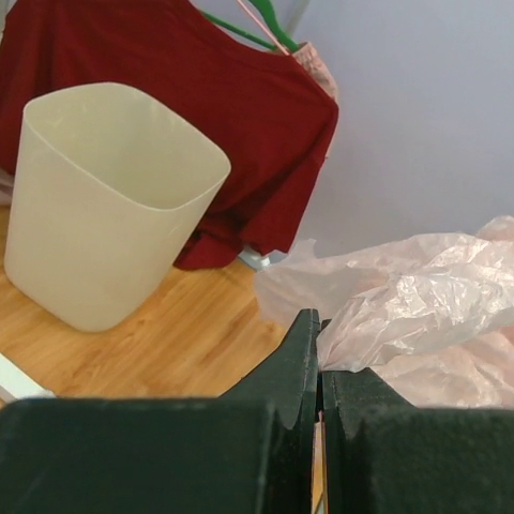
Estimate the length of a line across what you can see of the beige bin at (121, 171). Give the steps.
Real span ≈ 31.6 cm
Opposite edges: (29, 297), (152, 99)
Span in the image = √((152 - 29)² + (297 - 99)²) = 233 px
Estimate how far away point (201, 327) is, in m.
0.762
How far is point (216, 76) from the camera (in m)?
0.626
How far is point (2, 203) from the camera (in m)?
0.694
